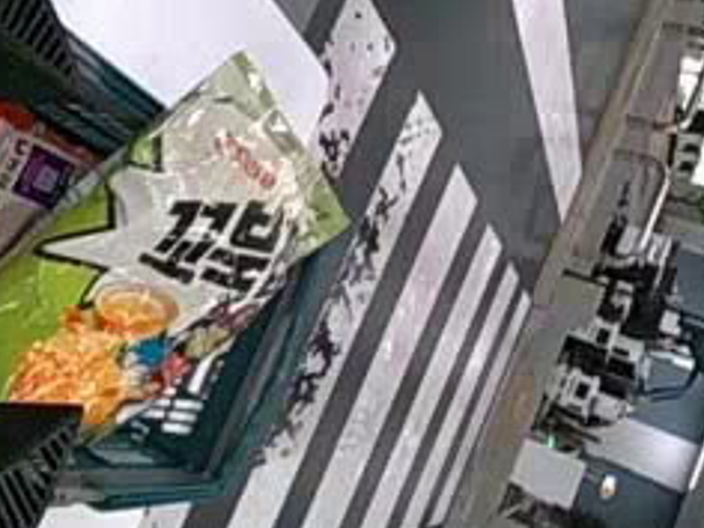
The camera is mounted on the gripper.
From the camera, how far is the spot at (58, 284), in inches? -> about 10.8 inches
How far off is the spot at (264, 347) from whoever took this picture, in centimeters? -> about 44.7 centimeters
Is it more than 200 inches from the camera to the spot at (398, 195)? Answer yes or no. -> no
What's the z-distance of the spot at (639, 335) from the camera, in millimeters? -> about 9506 millimeters
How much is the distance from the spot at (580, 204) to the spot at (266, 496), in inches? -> about 188.7 inches
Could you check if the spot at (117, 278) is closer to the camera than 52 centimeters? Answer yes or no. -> yes
